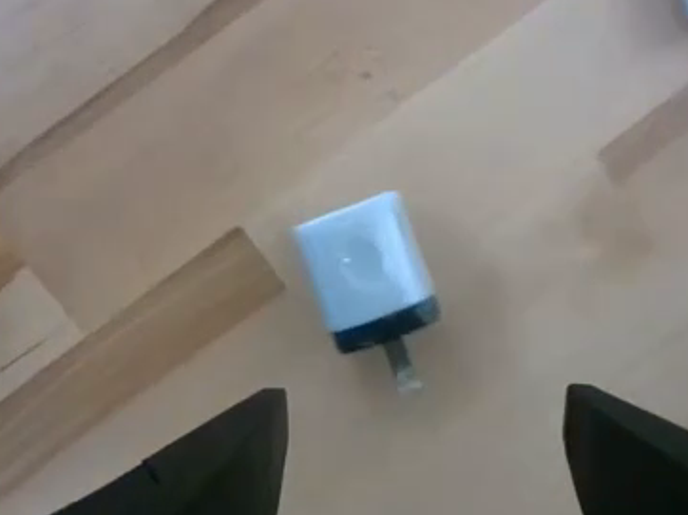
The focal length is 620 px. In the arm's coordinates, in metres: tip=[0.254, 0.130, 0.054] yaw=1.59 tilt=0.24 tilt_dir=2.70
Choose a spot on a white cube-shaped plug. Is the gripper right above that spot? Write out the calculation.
White cube-shaped plug: pixel (367, 276)
Going straight down, the gripper lands at: (383, 336)
Offset right in the picture ≈ -0.007 m
Offset up in the picture ≈ 0.020 m
Picture right, in the arm's axes = (cos(yaw), sin(yaw)) = (cos(1.59), sin(1.59)) = (-0.019, 1.000)
Picture up, in the arm's axes = (-sin(yaw), cos(yaw)) = (-1.000, -0.019)
Move = offset right · picture right + offset up · picture up = -0.007 · (-0.019, 1.000) + 0.020 · (-1.000, -0.019) = (-0.020, -0.007) m
Target = tip + move = (0.254, 0.130) + (-0.020, -0.007) = (0.234, 0.123) m
Distance to move = √((-0.020)² + (-0.007)²) = 0.021 m
Lined up (within 0.02 m)? 0.021 ≥ 0.02, so no
